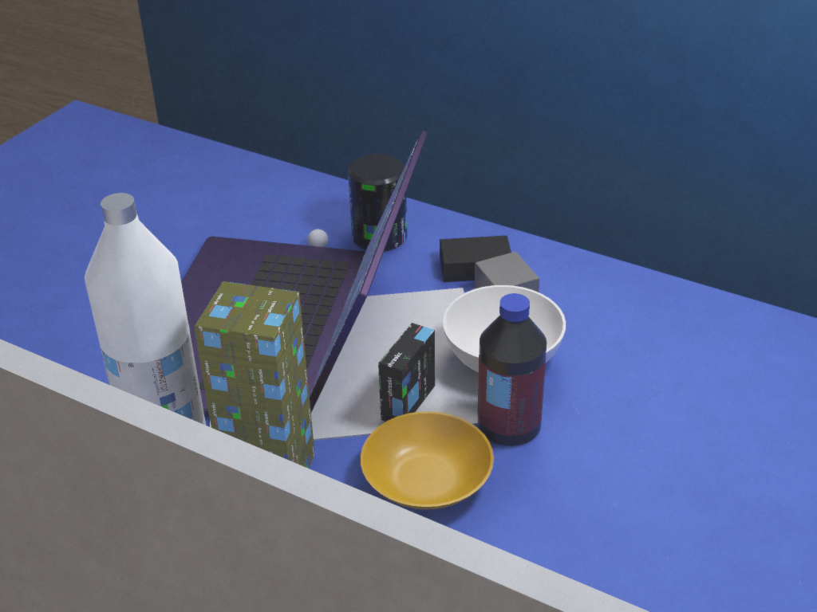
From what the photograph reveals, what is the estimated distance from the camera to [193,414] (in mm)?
1196

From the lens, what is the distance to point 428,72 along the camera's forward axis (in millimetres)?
1734

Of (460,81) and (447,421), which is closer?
(447,421)

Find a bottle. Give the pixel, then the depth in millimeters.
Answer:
[141, 313], 1086 millimeters

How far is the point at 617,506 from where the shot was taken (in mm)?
1170

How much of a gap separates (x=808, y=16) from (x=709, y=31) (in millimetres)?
124

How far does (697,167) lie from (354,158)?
0.579 metres

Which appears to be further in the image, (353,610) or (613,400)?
(613,400)

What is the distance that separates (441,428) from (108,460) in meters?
0.571

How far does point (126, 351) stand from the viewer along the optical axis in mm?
1113

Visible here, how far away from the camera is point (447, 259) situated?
146.1 cm

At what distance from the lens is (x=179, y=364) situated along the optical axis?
45.17 inches

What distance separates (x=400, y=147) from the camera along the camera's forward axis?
1842mm

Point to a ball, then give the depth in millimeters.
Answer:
[317, 238], 1517 millimeters

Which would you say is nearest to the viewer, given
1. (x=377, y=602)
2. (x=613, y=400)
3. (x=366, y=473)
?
(x=377, y=602)

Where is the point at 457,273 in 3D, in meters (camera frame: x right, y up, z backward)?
(0.062, 0.041, -1.466)

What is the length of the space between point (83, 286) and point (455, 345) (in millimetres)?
511

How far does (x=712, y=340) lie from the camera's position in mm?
1372

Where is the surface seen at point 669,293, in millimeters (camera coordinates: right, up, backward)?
(325, 15, -1446)
